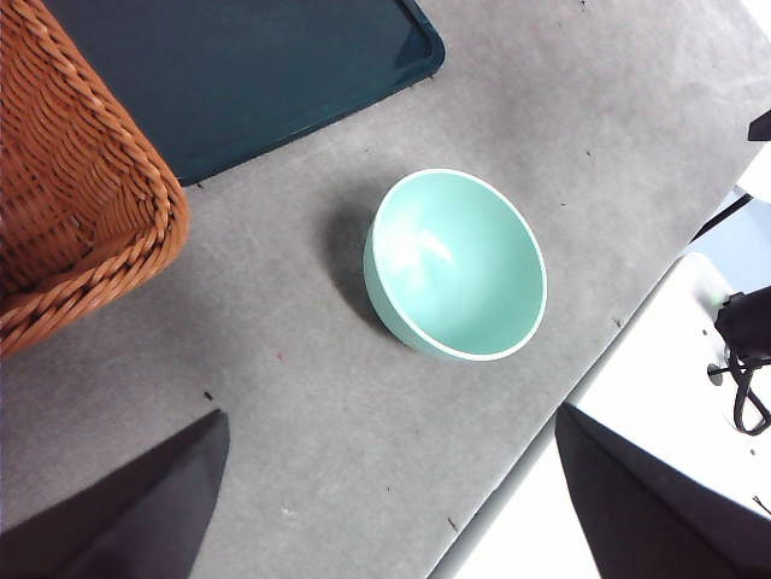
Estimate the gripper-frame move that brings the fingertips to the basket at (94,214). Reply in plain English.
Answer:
About 14.8 centimeters to the left, 1.2 centimeters up and 16.1 centimeters forward.
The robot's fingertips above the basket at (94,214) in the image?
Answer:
No.
